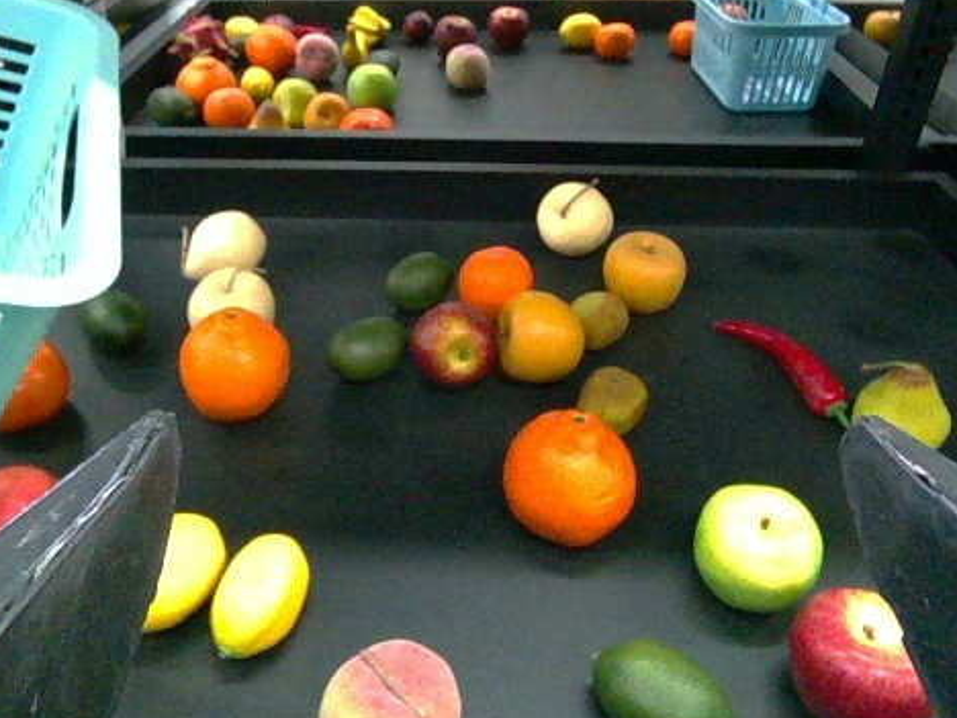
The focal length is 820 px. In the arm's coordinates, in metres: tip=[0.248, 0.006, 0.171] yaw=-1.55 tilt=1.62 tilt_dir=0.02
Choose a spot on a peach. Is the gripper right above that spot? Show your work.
Peach: at (389, 696)
Going straight down, the gripper lands: below the image
Gap right in the image ≈ -0.044 m
Gap up in the image ≈ 0.206 m
Image right, in the arm's axes = (cos(yaw), sin(yaw)) = (cos(-1.55), sin(-1.55)) = (0.021, -1.000)
Image up, in the arm's axes = (-sin(yaw), cos(yaw)) = (1.000, 0.021)
Move = gap right × image right + gap up × image up = -0.044 × (0.021, -1.000) + 0.206 × (1.000, 0.021) = (0.205, 0.048) m
Goal = tip + move = (0.248, 0.006) + (0.205, 0.048) = (0.453, 0.054) m
Length of the move = √(0.205² + 0.048²) = 0.211 m
Lined up (within 0.02 m)? 0.211 ≥ 0.02, so no
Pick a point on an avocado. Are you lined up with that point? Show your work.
Avocado: at (665, 692)
Going straight down, the gripper lands: below the image
Gap right in the image ≈ 0.112 m
Gap up in the image ≈ 0.218 m
Image right, in the arm's axes = (cos(yaw), sin(yaw)) = (cos(-1.55), sin(-1.55)) = (0.021, -1.000)
Image up, in the arm's axes = (-sin(yaw), cos(yaw)) = (1.000, 0.021)
Move = gap right × image right + gap up × image up = 0.112 × (0.021, -1.000) + 0.218 × (1.000, 0.021) = (0.220, -0.107) m
Goal = tip + move = (0.248, 0.006) + (0.220, -0.107) = (0.468, -0.101) m
Length of the move = √(0.220² + (-0.107)²) = 0.245 m
Lined up (within 0.02 m)? 0.245 ≥ 0.02, so no
